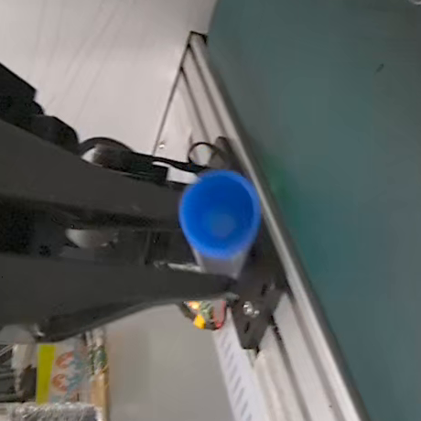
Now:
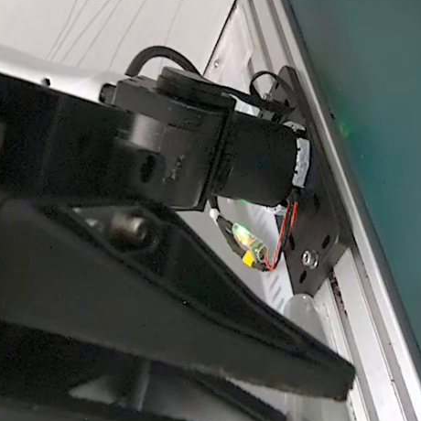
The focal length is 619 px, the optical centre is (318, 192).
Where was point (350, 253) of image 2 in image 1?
[286, 298]
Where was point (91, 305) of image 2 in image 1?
moved
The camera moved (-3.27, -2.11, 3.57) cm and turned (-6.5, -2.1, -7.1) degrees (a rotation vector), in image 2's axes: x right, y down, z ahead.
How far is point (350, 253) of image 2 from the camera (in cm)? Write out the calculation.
Match in image 1: (286, 298)
Lens distortion: small, but non-square pixels can throw off triangulation
Depth by eye ≈ 40.6 cm
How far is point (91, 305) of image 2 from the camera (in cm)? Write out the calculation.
Match in image 1: it moved, so can't triangulate
Depth by eye ≈ 11.8 cm
